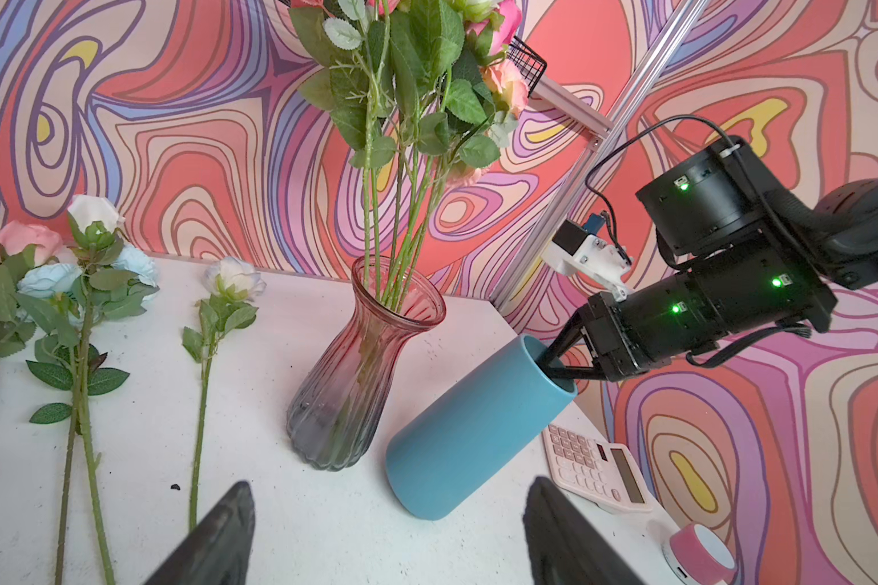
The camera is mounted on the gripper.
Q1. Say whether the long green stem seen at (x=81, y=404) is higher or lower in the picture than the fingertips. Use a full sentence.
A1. The long green stem seen at (x=81, y=404) is higher in the picture.

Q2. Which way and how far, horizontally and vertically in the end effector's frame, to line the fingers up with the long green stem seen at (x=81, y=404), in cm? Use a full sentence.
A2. The in-plane displacement from the gripper axis to the long green stem seen at (x=81, y=404) amounts to 28.4 cm to the left and 16.5 cm down.

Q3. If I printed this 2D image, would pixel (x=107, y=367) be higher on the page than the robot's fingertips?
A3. Yes.

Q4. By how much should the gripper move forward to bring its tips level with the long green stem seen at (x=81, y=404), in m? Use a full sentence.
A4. Ignoring sideways offset, the long green stem seen at (x=81, y=404) is ahead of the fingertips along the gripper's axis by 0.210 m.

